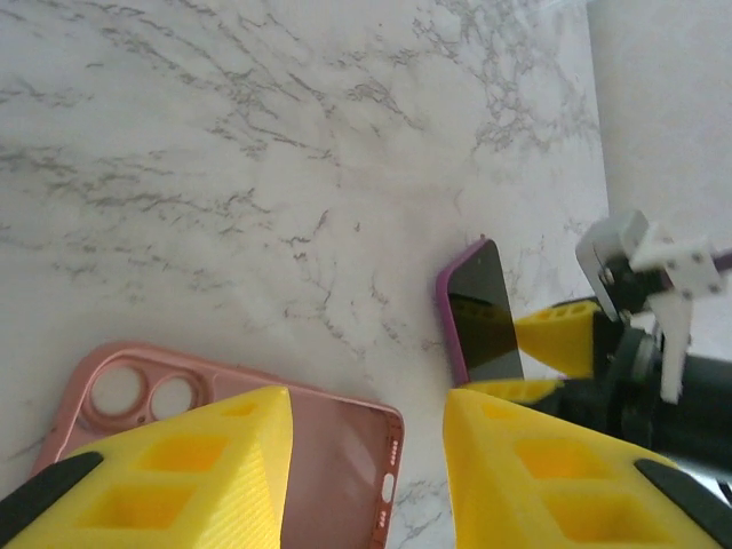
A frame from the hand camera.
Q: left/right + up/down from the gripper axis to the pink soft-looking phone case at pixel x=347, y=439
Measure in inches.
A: It's 0.4 inches to the left and 3.6 inches down in the gripper's frame.
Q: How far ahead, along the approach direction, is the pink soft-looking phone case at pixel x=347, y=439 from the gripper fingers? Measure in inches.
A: 2.7 inches more.
